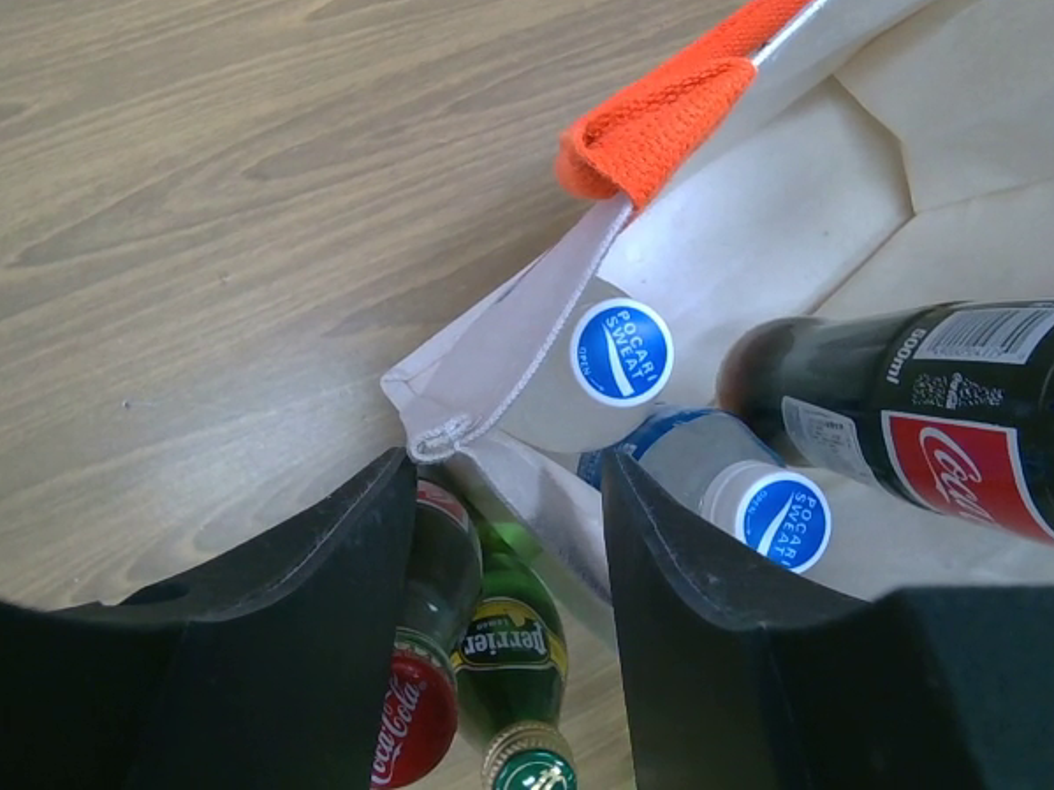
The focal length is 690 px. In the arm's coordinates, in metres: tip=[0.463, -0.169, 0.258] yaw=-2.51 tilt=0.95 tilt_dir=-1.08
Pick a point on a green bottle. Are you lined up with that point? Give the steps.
Green bottle: pixel (509, 662)
Where the gripper would land, going straight down: (506, 462)
Gap right in the picture ≈ 0.017 m
Gap up in the picture ≈ -0.079 m
Picture right, in the arm's axes = (cos(yaw), sin(yaw)) = (cos(-2.51), sin(-2.51)) = (-0.807, -0.590)
Picture up, in the arm's axes = (-sin(yaw), cos(yaw)) = (0.590, -0.807)
Move = gap right · picture right + gap up · picture up = 0.017 · (-0.807, -0.590) + (-0.079) · (0.590, -0.807) = (-0.060, 0.054) m
Goal = tip + move = (0.463, -0.169) + (-0.060, 0.054) = (0.403, -0.115) m
Distance to move = √((-0.060)² + 0.054²) = 0.081 m
Lined up (within 0.02 m)? 0.081 ≥ 0.02, so no
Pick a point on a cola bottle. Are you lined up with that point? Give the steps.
Cola bottle: pixel (956, 407)
Where the gripper would land, going straight down: (506, 462)
Gap right in the picture ≈ 0.110 m
Gap up in the picture ≈ 0.012 m
Picture right, in the arm's axes = (cos(yaw), sin(yaw)) = (cos(-2.51), sin(-2.51)) = (-0.807, -0.590)
Picture up, in the arm's axes = (-sin(yaw), cos(yaw)) = (0.590, -0.807)
Move = gap right · picture right + gap up · picture up = 0.110 · (-0.807, -0.590) + 0.012 · (0.590, -0.807) = (-0.082, -0.075) m
Goal = tip + move = (0.463, -0.169) + (-0.082, -0.075) = (0.381, -0.244) m
Distance to move = √((-0.082)² + (-0.075)²) = 0.111 m
Lined up (within 0.02 m)? 0.111 ≥ 0.02, so no
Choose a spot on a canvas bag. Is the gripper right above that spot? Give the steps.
Canvas bag: pixel (870, 146)
Where the gripper would land, going straight down: (506, 462)
Gap right in the picture ≈ 0.254 m
Gap up in the picture ≈ 0.173 m
Picture right, in the arm's axes = (cos(yaw), sin(yaw)) = (cos(-2.51), sin(-2.51)) = (-0.807, -0.590)
Picture up, in the arm's axes = (-sin(yaw), cos(yaw)) = (0.590, -0.807)
Move = gap right · picture right + gap up · picture up = 0.254 · (-0.807, -0.590) + 0.173 · (0.590, -0.807) = (-0.103, -0.289) m
Goal = tip + move = (0.463, -0.169) + (-0.103, -0.289) = (0.360, -0.458) m
Distance to move = √((-0.103)² + (-0.289)²) = 0.307 m
Lined up (within 0.02 m)? 0.307 ≥ 0.02, so no
